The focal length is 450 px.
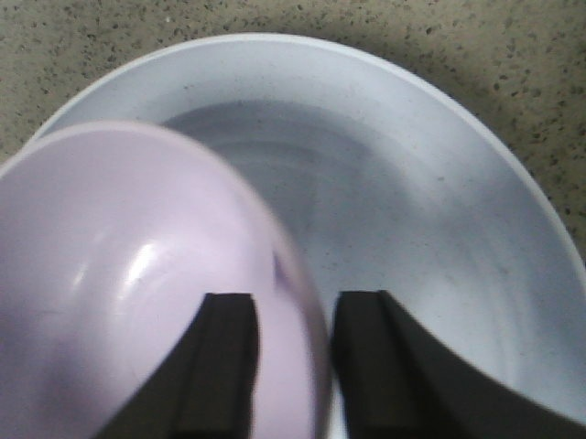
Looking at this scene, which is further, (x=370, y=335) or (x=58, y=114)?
(x=58, y=114)

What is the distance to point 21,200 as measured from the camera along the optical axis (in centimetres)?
14.6

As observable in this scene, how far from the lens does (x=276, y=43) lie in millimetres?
156

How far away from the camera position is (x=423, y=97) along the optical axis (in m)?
0.142

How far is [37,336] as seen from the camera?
0.160m

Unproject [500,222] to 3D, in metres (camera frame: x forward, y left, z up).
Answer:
(0.141, -0.064, -0.006)

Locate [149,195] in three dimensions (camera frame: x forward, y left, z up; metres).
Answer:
(0.148, 0.047, 0.003)

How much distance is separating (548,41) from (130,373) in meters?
0.187

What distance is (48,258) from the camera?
0.159m

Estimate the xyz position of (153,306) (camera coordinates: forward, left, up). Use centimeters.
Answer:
(16.6, 5.1, -3.7)

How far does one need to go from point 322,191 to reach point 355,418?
3.96 inches

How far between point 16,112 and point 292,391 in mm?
193

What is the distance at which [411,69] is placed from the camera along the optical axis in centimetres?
17.0

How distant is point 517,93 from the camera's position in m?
0.160

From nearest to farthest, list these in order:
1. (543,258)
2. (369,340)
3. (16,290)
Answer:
1. (369,340)
2. (543,258)
3. (16,290)

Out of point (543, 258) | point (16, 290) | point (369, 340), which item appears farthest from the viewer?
point (16, 290)

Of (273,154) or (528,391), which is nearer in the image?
(528,391)

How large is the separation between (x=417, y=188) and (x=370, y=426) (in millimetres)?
100

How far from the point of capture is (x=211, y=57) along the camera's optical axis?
165mm

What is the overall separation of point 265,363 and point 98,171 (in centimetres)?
8.1

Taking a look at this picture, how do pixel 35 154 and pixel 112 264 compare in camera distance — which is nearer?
pixel 35 154

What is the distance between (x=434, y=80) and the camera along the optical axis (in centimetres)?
16.8

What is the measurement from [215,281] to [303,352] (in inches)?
1.61
